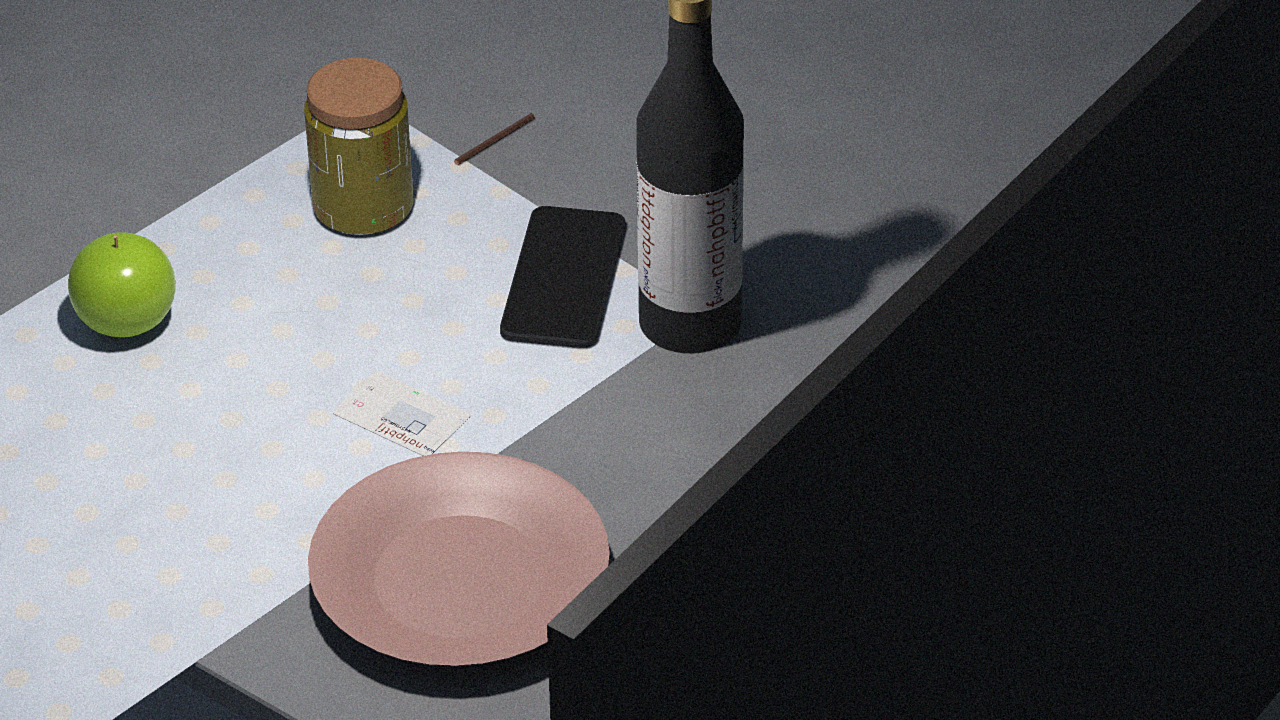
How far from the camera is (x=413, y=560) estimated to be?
2631mm

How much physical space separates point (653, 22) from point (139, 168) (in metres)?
0.437

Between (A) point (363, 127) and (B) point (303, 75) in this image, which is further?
(B) point (303, 75)

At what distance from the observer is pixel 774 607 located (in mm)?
2473

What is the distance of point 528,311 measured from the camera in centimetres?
281.6

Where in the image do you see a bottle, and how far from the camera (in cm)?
(690, 194), 269.1 cm

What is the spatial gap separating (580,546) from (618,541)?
0.036m

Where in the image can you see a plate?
[455,557]

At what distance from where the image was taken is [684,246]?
272.3cm

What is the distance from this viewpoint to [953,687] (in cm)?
279.9

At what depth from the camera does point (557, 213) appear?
2899 mm

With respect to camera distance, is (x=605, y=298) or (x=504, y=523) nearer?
(x=504, y=523)

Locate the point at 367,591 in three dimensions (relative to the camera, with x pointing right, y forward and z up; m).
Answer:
(-0.186, 2.606, -0.158)

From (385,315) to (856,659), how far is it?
0.460 metres

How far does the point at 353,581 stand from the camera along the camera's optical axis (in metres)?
2.609

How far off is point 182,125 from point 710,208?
508 millimetres

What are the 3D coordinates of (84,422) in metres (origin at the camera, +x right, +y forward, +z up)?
(-0.399, 2.743, -0.045)

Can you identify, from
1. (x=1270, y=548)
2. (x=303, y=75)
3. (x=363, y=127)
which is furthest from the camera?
(x=1270, y=548)

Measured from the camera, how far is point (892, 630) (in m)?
2.656
